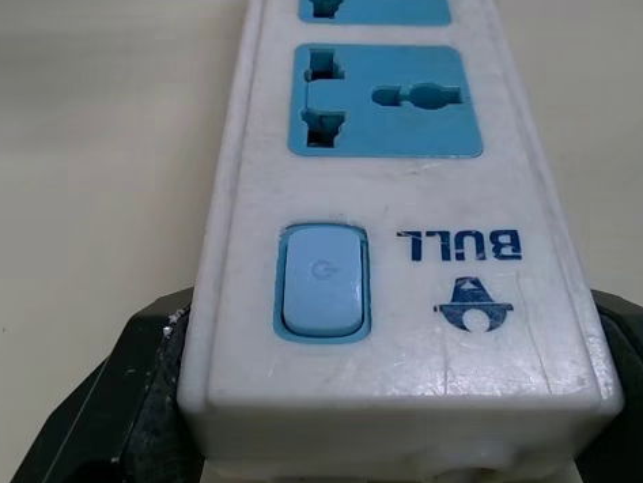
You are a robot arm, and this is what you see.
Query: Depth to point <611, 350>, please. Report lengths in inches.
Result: About 2.8 in.
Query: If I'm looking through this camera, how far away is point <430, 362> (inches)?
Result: About 2.7 in.
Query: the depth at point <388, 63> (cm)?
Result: About 10.6 cm.
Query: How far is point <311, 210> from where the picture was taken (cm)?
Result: About 8.4 cm.
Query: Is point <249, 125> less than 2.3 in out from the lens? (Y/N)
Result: N.
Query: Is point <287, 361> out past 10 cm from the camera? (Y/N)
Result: N.
